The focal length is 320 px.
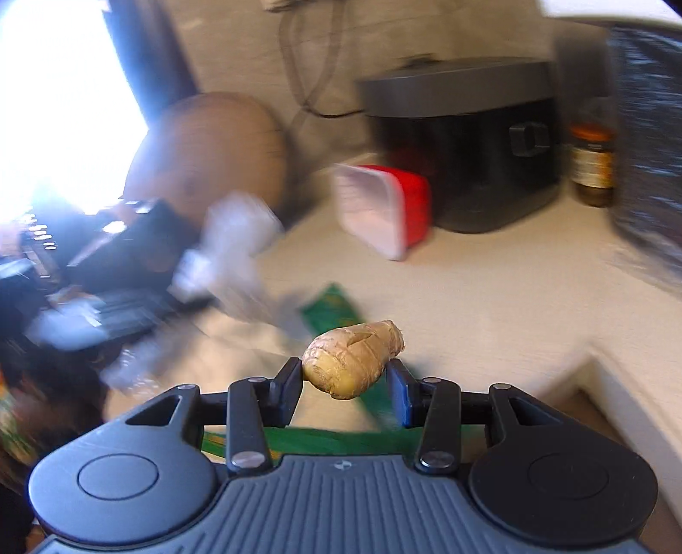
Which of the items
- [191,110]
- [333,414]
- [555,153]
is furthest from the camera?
[191,110]

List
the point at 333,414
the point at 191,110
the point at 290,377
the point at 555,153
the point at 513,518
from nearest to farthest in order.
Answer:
the point at 513,518 → the point at 290,377 → the point at 333,414 → the point at 555,153 → the point at 191,110

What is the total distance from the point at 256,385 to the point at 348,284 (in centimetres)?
30.8

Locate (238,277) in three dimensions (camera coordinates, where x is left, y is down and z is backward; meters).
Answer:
(0.088, 0.000, -0.266)

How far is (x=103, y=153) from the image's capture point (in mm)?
604

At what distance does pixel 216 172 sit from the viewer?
52.6 cm

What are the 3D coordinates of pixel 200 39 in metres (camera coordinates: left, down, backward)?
(0.282, -0.483, -0.470)

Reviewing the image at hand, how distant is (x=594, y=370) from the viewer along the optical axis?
209 millimetres

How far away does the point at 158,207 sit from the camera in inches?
16.67

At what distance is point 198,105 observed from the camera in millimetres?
495

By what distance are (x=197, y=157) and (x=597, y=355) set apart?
0.644m

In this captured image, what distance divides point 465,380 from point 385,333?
5.34 inches

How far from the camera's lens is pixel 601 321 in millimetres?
223

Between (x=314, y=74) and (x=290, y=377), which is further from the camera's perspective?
(x=314, y=74)

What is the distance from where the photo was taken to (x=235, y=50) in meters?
0.503

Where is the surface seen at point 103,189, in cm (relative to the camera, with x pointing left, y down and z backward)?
(61.0, -23.3, -64.1)

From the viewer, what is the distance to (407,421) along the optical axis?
0.091m

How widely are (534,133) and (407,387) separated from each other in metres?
0.377

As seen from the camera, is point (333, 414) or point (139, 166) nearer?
point (333, 414)

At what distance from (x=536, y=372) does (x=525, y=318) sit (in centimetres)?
6.3

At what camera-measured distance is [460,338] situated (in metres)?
0.277

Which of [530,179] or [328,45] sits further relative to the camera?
[328,45]

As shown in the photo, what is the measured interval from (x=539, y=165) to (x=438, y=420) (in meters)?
0.405
